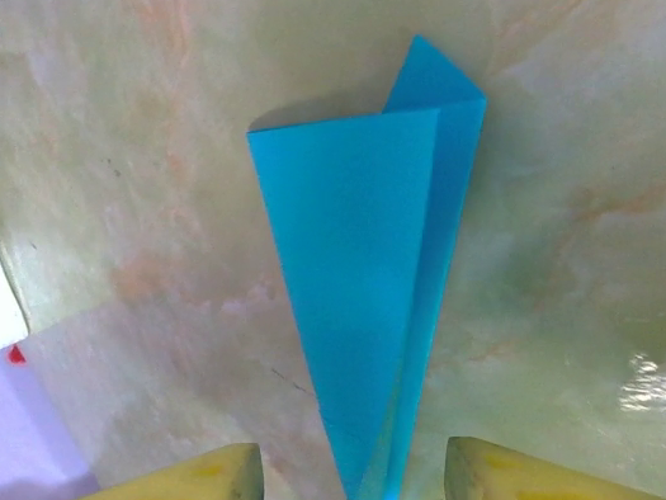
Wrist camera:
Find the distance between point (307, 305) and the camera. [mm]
156mm.
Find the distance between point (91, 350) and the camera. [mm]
372mm.
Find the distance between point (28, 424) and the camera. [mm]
652mm.
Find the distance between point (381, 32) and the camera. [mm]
107mm.
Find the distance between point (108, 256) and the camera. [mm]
268mm.
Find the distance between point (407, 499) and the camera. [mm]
166mm.
